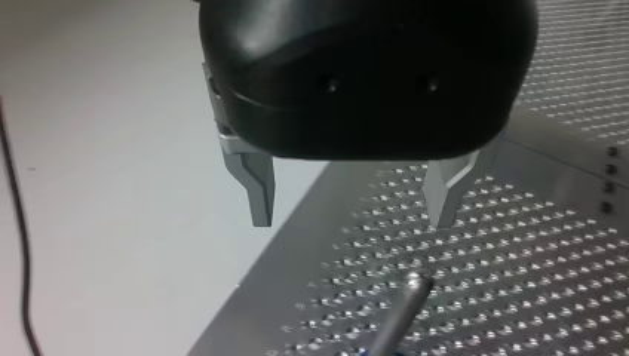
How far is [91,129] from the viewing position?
0.43m

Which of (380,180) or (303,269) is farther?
(380,180)

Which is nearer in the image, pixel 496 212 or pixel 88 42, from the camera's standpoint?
pixel 496 212

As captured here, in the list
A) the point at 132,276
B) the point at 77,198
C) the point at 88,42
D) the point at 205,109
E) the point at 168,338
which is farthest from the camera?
the point at 88,42

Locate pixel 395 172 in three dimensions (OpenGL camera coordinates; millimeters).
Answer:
(73, 19, -436)

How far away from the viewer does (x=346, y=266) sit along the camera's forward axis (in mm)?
362

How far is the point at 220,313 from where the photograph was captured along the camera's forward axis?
0.33 meters

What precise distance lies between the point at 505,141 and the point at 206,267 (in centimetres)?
33.4

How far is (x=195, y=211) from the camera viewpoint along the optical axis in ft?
1.25

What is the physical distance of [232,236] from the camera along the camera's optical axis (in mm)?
370

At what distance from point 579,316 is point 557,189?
0.14m

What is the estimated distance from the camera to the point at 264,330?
1.052ft

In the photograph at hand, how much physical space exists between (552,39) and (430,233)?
415 mm

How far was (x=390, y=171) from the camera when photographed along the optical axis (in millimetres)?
436

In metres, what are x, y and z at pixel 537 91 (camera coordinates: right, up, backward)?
(0.265, 0.122, -0.549)

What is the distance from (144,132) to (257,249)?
0.17m

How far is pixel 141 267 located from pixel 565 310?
33.4cm

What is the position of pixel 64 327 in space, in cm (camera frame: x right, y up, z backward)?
(-17.4, -9.2, -30.8)

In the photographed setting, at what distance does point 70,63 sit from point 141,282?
0.29m

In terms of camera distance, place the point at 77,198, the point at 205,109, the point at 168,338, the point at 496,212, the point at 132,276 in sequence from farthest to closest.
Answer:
the point at 205,109 > the point at 496,212 > the point at 77,198 > the point at 132,276 > the point at 168,338

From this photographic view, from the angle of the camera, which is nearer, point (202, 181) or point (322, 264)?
point (322, 264)

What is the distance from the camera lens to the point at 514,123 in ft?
1.65

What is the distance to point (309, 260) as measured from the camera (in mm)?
362
